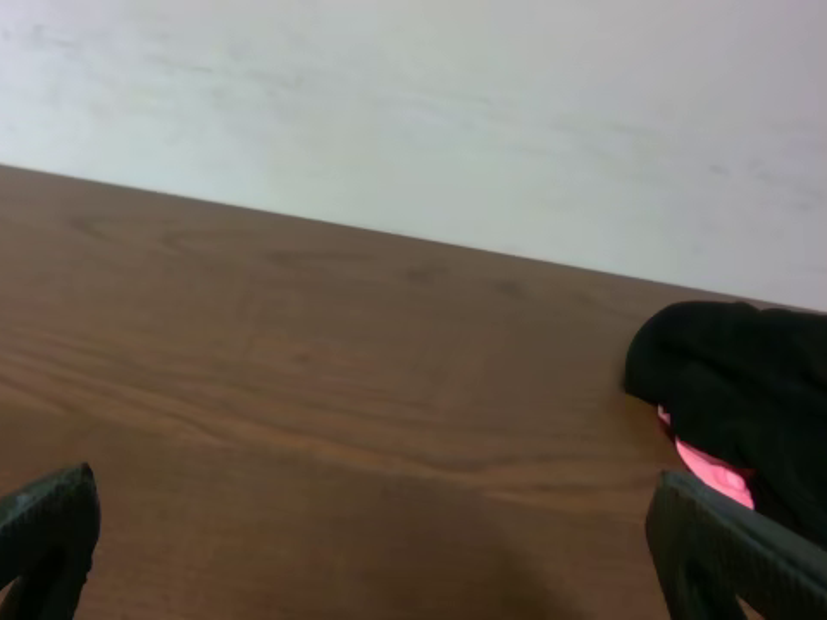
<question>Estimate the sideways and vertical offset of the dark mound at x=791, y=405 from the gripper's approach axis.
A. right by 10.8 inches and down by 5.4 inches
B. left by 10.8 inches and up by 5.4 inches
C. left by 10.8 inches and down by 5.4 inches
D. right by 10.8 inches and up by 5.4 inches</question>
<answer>A.</answer>
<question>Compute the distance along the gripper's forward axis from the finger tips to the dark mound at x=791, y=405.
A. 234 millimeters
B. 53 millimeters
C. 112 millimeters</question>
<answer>A.</answer>
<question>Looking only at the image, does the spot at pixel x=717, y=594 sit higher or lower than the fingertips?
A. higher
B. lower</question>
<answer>B.</answer>
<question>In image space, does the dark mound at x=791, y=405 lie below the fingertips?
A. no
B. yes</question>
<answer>A.</answer>
